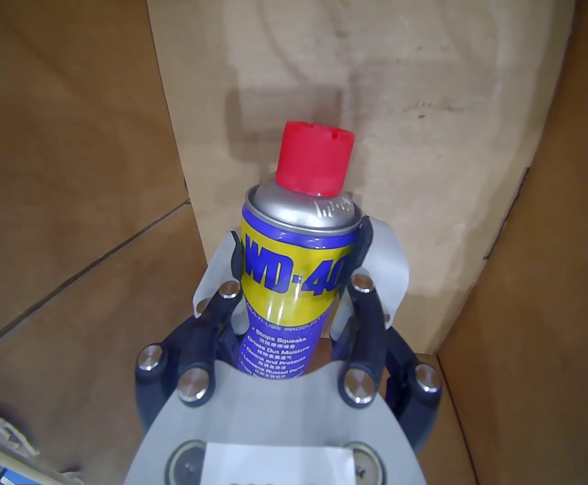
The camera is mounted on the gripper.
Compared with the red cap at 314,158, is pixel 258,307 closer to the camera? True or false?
false

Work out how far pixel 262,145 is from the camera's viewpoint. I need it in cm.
That's 13.7 cm.

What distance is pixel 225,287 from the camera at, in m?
Close to 0.086 m.

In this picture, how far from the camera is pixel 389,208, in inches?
5.6 in.

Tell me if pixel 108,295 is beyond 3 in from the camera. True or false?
true

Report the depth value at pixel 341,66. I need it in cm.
Maybe 10.8 cm.

